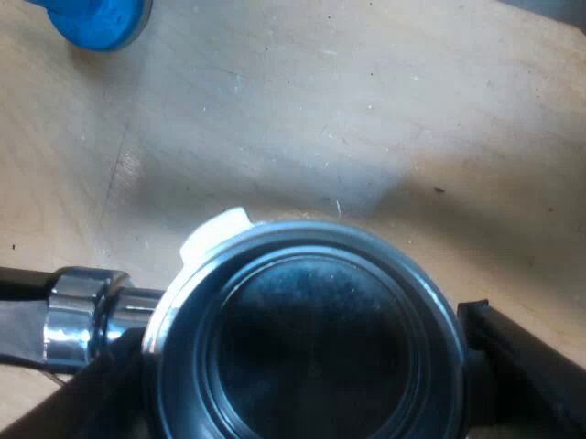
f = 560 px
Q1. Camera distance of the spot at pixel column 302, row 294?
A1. The camera is 11.8 centimeters from the spot at pixel column 302, row 294.

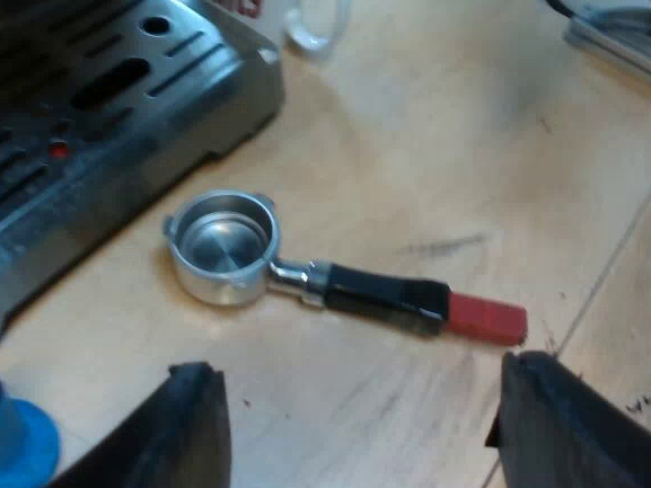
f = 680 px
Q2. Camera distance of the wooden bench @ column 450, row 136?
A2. The camera is 50.6 centimeters from the wooden bench @ column 450, row 136.

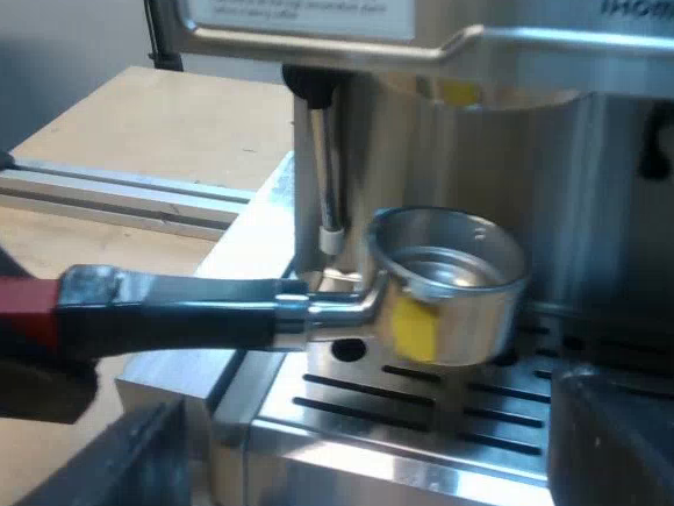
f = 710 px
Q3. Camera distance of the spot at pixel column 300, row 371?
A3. The camera is 34.9 centimeters from the spot at pixel column 300, row 371.

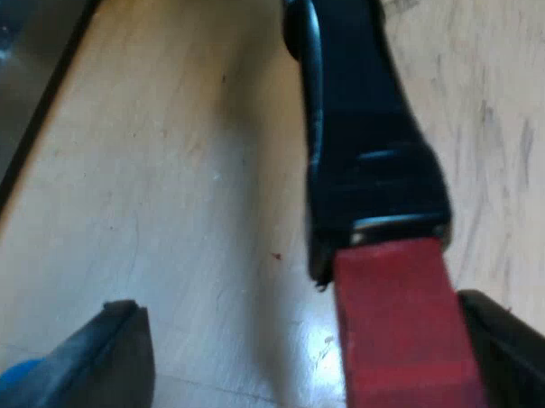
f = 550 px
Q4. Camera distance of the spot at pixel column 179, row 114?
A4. The camera is 27.2 centimeters from the spot at pixel column 179, row 114.

